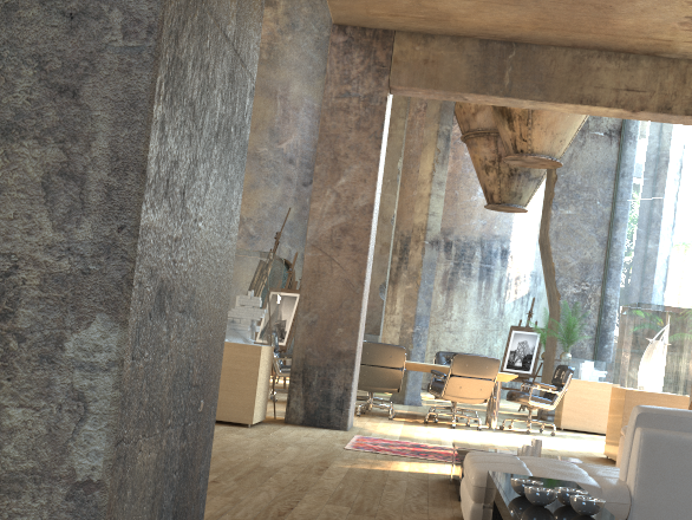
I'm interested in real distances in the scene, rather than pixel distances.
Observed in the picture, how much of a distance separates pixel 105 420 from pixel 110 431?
0.03 meters

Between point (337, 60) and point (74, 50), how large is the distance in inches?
314

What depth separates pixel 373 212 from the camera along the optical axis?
10.0m

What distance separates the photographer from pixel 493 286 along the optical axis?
23.4 metres

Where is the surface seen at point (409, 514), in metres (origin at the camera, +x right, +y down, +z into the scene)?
(0.32, 1.31, 5.23)

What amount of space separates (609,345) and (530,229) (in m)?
4.02

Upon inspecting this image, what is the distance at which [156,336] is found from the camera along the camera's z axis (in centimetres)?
251

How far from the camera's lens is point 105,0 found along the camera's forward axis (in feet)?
7.61

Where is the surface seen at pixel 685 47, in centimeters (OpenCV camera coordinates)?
(307, -190, 957)

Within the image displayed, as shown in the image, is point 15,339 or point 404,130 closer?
point 15,339

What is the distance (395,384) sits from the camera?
12.1m

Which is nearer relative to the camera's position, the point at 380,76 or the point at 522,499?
the point at 522,499

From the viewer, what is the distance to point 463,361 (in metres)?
11.8

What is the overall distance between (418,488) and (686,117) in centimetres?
528

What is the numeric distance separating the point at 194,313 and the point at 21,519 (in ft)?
2.70

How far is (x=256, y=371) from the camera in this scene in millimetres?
9023

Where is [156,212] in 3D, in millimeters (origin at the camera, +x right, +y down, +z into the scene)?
(-434, -107, 2402)

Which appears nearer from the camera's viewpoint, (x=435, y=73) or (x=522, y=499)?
(x=522, y=499)

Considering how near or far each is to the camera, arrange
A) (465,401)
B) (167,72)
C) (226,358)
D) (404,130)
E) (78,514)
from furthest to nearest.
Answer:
(404,130) → (465,401) → (226,358) → (167,72) → (78,514)

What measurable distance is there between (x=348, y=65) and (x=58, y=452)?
27.0 ft

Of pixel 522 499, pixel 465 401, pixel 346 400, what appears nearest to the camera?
pixel 522 499

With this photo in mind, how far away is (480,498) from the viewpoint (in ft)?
14.5

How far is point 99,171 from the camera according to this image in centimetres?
229
